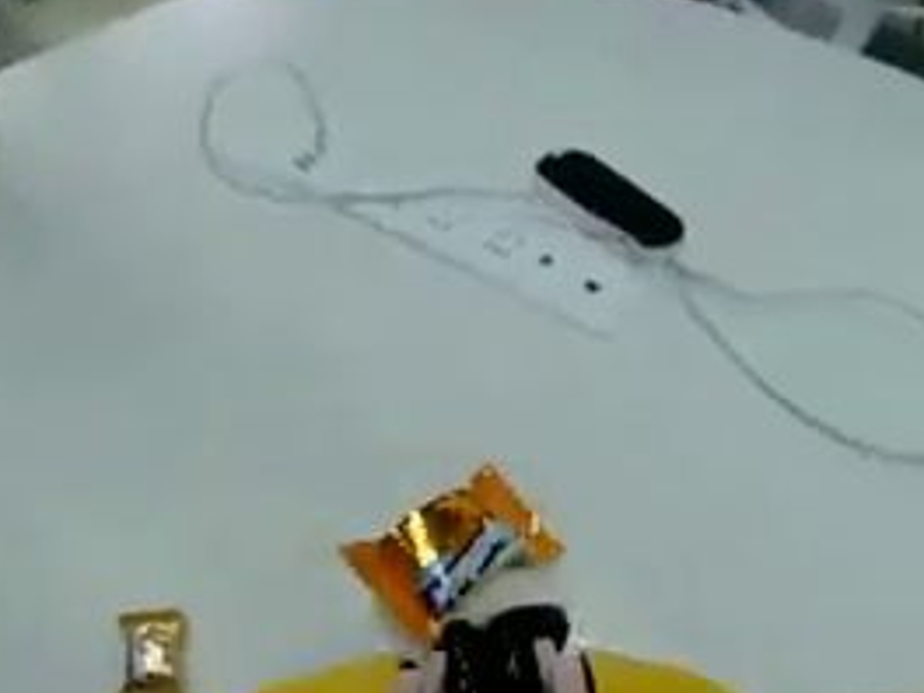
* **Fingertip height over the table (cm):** 14
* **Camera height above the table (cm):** 26
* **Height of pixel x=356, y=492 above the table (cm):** 0
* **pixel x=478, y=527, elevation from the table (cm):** 14
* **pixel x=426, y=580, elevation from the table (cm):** 13
